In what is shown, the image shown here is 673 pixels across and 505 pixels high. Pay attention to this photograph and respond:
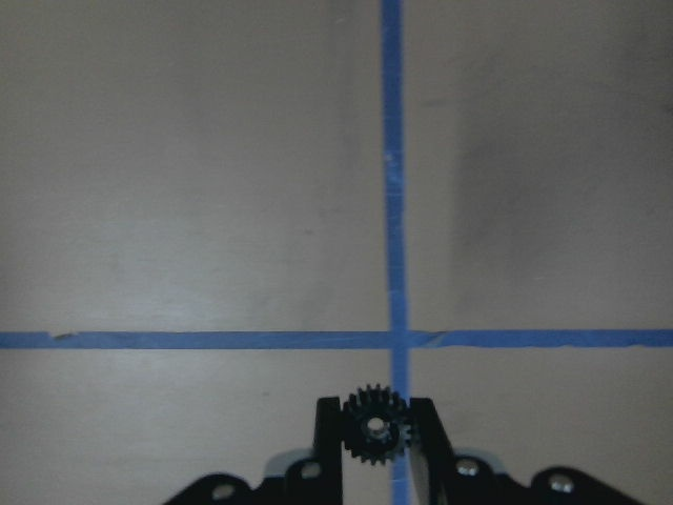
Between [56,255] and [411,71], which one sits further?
[56,255]

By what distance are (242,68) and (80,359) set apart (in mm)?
180

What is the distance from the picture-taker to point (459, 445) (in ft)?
0.892

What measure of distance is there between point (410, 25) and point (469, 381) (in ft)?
0.598

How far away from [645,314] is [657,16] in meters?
0.143

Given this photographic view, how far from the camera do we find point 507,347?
258 mm

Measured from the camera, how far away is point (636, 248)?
9.61 inches

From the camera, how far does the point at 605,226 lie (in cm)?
24.3

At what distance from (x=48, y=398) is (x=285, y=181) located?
185mm

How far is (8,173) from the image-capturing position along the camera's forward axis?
251mm

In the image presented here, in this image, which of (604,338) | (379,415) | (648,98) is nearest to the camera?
(379,415)

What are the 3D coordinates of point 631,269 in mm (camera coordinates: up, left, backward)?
(-9, -148, -247)

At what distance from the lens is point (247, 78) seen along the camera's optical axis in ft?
0.774

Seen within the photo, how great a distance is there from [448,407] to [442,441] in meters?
0.152

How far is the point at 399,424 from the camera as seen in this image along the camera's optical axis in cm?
13.8

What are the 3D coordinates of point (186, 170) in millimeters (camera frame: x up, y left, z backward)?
(41, 77, -247)

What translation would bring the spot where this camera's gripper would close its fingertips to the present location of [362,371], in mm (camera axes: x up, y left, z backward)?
(-7, -1, -105)

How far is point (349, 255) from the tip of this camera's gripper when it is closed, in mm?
108

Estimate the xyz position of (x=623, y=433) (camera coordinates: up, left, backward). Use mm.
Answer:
(-99, -155, -265)

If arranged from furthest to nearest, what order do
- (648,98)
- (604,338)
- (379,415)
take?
(604,338), (648,98), (379,415)

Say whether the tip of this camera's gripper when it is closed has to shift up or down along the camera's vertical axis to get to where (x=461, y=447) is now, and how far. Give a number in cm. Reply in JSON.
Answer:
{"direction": "down", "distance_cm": 5.1}

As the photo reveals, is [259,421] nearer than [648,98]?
No

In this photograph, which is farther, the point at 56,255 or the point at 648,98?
the point at 56,255

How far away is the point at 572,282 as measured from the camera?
9.81 inches

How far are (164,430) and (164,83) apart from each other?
0.618ft

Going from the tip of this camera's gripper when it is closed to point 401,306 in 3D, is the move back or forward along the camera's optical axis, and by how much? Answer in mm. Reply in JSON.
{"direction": "forward", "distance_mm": 96}

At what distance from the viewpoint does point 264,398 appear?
0.271 metres
